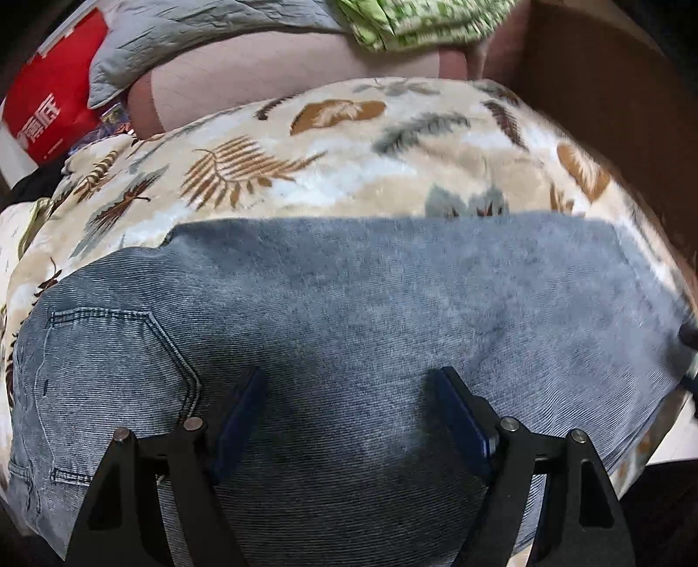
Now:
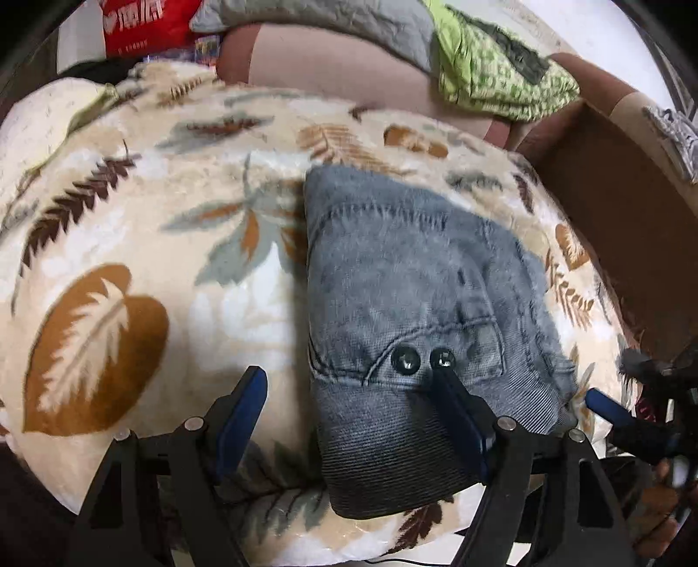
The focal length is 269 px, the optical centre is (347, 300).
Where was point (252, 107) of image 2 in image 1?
[151, 162]
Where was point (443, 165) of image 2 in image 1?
[375, 127]
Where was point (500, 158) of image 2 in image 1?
[463, 90]
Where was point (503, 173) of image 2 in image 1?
[468, 106]
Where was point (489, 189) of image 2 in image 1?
[447, 131]
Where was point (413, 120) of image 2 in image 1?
[340, 88]
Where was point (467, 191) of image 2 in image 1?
[412, 145]
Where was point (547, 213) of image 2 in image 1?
[540, 135]
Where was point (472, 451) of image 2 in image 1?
on the gripper
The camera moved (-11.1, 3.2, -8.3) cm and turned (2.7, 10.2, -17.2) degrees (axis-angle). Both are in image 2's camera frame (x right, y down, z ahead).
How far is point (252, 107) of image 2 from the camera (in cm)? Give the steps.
In image 1: (151, 162)
Lens distortion: too large to triangulate
Depth by eye ≈ 32.3 cm
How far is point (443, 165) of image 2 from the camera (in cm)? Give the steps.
In image 1: (375, 127)
Lens distortion: too large to triangulate
Depth by eye ≈ 37.0 cm
